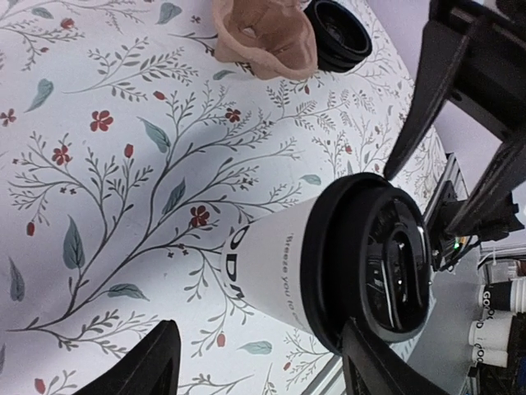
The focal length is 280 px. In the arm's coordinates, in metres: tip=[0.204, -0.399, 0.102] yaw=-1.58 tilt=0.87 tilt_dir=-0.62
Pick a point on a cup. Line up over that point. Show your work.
Cup: at (302, 263)
Spot straight below the gripper: (178, 298)
Error right in the picture ~ 0.014 m
Error up in the picture ~ 0.026 m
Picture right, in the arm's axes = (cos(yaw), sin(yaw)) = (cos(-1.58), sin(-1.58)) = (-0.009, -1.000)
Picture up, in the arm's axes = (-sin(yaw), cos(yaw)) = (1.000, -0.009)
Move = error right * picture right + error up * picture up = 0.014 * (-0.009, -1.000) + 0.026 * (1.000, -0.009) = (0.026, -0.014) m
Goal = tip + move = (0.204, -0.399) + (0.026, -0.014) = (0.230, -0.413) m
Length of the move = sqrt(0.026**2 + (-0.014)**2) = 0.030 m
Lined up already (within 0.02 m)? 0.030 >= 0.02, so no
